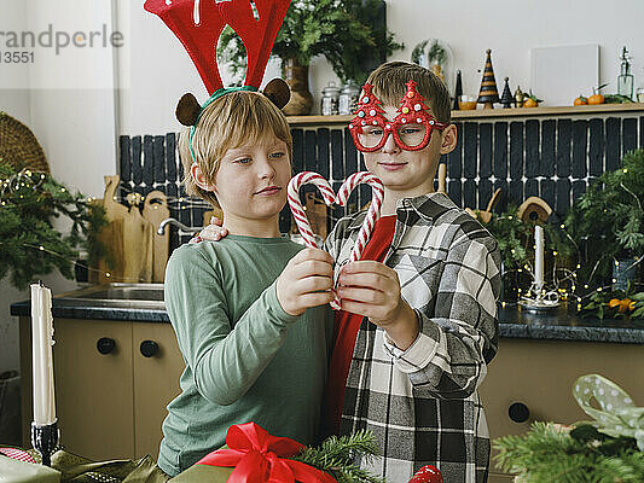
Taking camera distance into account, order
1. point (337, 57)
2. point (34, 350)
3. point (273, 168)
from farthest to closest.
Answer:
1. point (337, 57)
2. point (273, 168)
3. point (34, 350)

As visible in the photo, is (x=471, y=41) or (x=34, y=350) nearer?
(x=34, y=350)

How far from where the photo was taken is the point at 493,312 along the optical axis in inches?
43.5

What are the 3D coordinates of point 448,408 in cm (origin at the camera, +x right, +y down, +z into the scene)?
(20, 27, 116)

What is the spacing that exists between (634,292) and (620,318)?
30cm

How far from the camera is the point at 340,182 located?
9.38 ft

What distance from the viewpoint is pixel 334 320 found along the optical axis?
1.20 metres

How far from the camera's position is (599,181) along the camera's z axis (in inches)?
97.0

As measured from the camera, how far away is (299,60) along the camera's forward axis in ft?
8.79

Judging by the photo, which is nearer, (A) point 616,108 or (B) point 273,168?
(B) point 273,168

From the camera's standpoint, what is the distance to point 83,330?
243cm

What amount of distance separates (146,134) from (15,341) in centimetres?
103

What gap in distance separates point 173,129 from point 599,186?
1.67 metres

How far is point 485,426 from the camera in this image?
119cm

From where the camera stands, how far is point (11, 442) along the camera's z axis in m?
2.90

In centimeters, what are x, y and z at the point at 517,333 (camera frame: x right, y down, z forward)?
(53, 25, 198)

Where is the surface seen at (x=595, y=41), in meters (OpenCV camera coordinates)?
(0.95, -0.69, 2.54)

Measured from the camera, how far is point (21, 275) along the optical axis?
2406 mm

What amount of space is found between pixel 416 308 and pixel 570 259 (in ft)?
4.86

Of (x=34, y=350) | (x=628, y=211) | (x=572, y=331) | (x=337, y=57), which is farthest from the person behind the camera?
(x=337, y=57)

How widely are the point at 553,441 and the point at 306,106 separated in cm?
230

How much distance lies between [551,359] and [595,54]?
3.76ft
